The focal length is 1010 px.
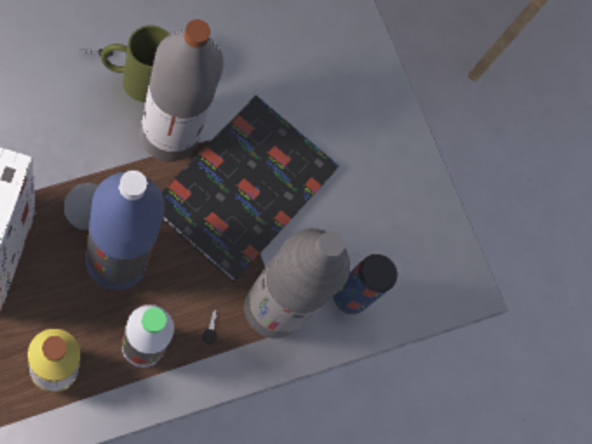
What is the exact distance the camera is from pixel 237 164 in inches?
58.38

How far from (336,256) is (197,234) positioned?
333 millimetres

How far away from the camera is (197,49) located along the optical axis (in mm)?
1217

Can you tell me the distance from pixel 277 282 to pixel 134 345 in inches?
7.96

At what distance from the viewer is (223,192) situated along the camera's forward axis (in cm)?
146.4

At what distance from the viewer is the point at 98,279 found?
54.04 inches

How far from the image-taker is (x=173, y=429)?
2071 millimetres

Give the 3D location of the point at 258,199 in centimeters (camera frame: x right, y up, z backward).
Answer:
(-5.5, 3.3, -147.3)

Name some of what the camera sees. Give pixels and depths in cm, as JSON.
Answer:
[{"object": "mug", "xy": [141, 51], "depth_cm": 147.9}, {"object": "can", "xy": [366, 284], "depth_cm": 134.3}, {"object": "book", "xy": [244, 187], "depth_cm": 147.4}]

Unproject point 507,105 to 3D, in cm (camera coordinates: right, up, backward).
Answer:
(50.1, 27.9, -250.3)

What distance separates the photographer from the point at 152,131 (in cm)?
140.4

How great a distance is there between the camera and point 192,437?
207.5 cm

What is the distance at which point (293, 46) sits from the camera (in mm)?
1585
